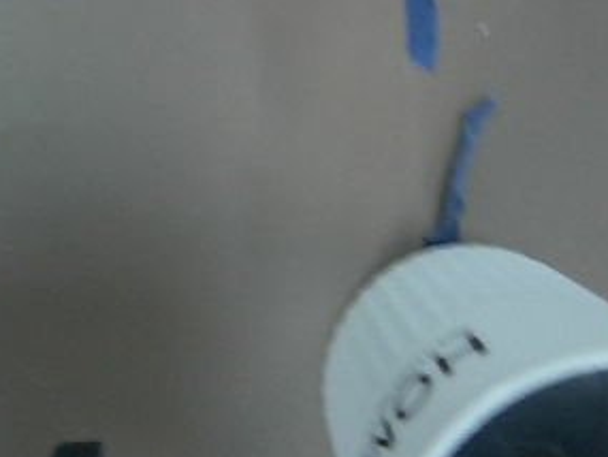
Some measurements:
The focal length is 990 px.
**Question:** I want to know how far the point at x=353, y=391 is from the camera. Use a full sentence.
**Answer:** Looking through the camera, the point at x=353, y=391 is about 23.3 cm away.

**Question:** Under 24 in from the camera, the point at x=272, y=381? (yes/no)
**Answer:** Yes.

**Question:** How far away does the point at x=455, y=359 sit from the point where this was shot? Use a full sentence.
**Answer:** From where the picture was taken, the point at x=455, y=359 is about 19.5 cm away.

